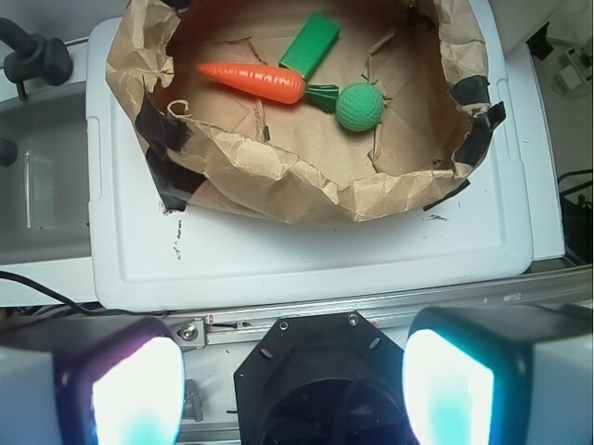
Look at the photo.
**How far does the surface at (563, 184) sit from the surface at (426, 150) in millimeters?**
154 mm

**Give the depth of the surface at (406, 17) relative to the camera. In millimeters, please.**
260 mm

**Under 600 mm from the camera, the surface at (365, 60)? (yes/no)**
Yes

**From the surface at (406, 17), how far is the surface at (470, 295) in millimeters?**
258 mm

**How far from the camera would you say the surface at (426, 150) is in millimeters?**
259 mm

